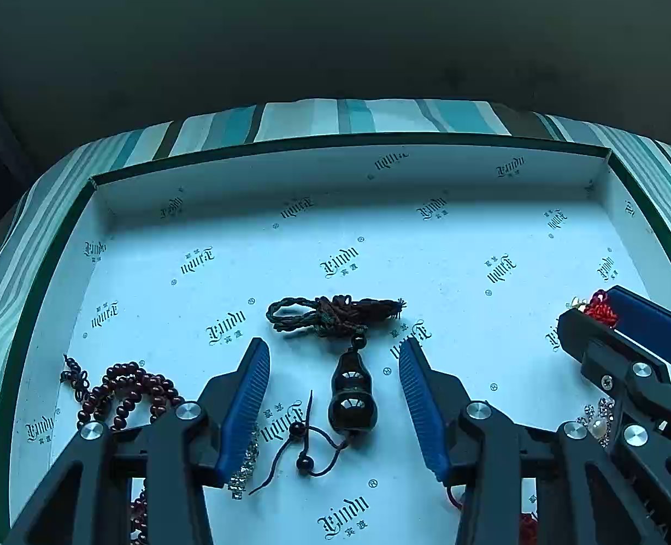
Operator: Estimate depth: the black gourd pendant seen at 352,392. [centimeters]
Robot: 11.1 centimeters.
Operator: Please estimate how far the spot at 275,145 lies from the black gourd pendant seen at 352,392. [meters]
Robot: 0.124 meters.
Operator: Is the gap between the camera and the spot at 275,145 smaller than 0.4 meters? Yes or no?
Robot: Yes.
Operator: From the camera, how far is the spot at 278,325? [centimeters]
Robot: 13.6 centimeters.
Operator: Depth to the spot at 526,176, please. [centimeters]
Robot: 17.3 centimeters.
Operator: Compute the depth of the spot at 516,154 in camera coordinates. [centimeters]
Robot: 16.5 centimeters.
